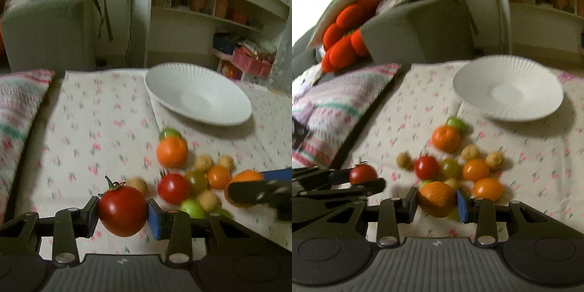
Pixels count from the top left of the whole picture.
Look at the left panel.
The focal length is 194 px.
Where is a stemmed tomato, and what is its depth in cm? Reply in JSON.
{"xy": [123, 210], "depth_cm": 12.7}
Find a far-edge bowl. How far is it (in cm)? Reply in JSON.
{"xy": [199, 94], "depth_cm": 36.9}
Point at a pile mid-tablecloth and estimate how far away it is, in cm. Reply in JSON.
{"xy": [102, 125], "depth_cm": 30.9}
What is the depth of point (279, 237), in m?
0.181
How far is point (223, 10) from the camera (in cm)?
83.1
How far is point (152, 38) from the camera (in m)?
1.125
